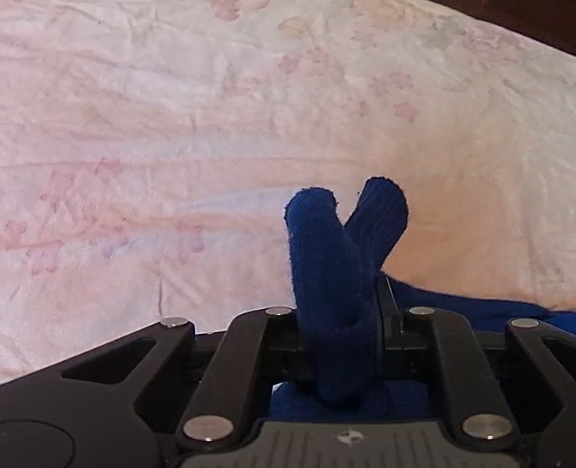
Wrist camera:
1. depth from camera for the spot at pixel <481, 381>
about 72 mm
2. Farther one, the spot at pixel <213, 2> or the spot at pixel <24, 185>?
the spot at pixel <213, 2>
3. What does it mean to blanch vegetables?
Boil briefly, then cool in ice water
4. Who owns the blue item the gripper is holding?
The photo can't show who owns it.
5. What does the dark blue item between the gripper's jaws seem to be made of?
Soft fabric
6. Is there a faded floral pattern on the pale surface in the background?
Yes, it has faded flowers.
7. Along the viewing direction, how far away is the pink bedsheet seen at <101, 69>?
about 317 mm
